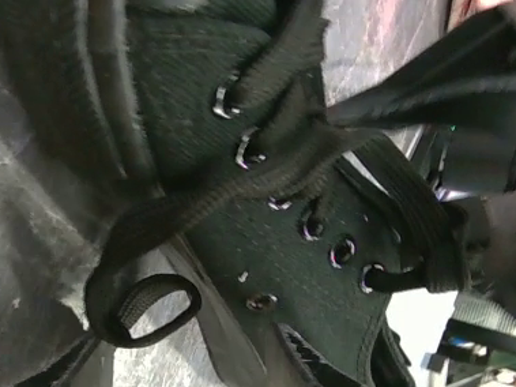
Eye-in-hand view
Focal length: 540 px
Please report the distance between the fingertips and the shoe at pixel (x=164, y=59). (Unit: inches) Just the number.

3.2

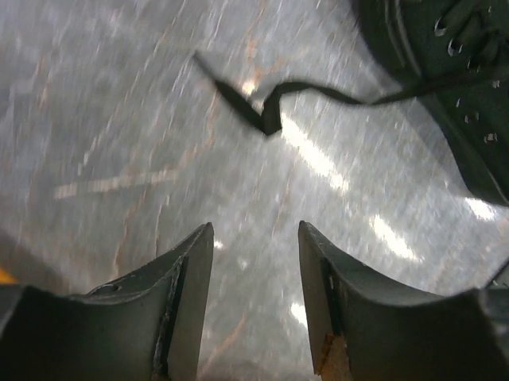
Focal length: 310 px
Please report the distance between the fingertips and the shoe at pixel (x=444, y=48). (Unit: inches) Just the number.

6.1

